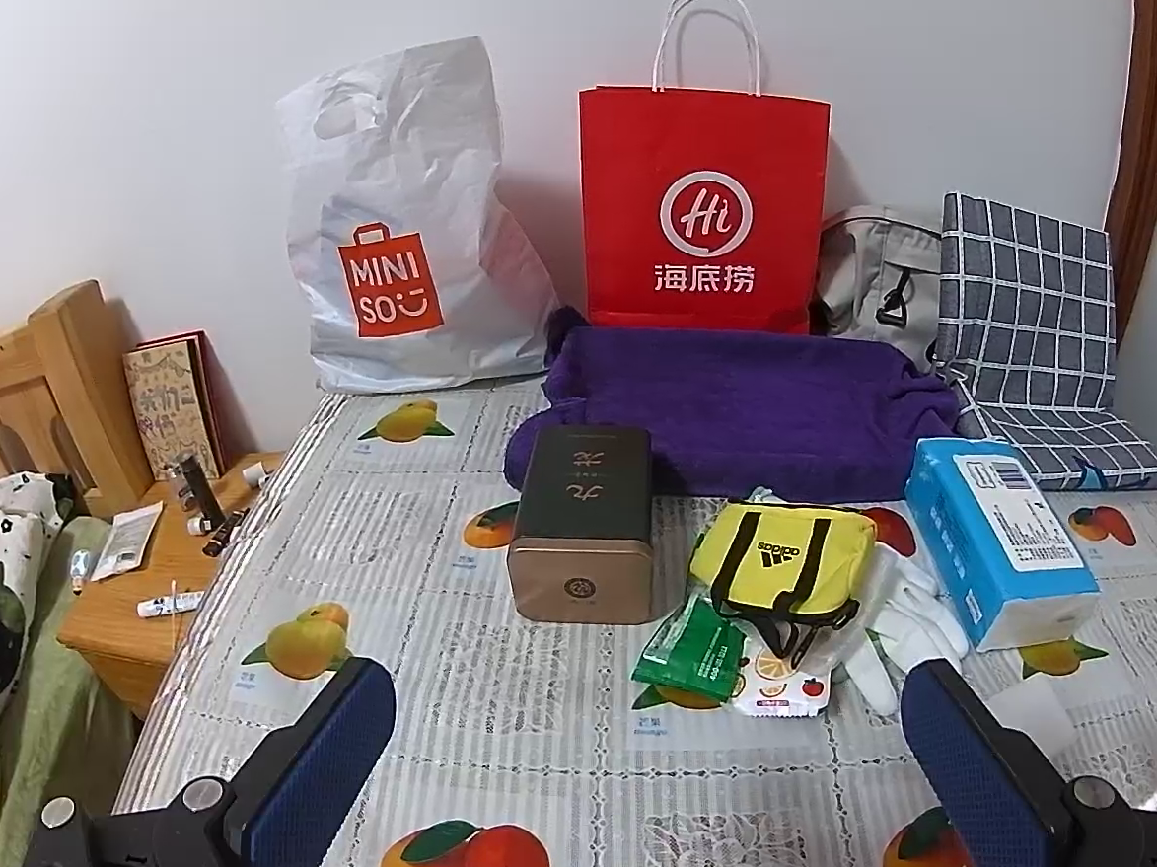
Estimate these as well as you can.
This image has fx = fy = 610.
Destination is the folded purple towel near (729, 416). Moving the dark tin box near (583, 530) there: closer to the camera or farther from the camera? farther
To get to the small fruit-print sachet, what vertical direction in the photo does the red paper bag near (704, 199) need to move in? down
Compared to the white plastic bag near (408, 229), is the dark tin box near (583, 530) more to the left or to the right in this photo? right
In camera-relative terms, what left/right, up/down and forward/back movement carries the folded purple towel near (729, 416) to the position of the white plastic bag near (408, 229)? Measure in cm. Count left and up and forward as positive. [26.5, 14.6, -10.3]
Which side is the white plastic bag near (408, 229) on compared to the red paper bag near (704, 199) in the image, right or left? left
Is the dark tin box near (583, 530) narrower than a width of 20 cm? yes
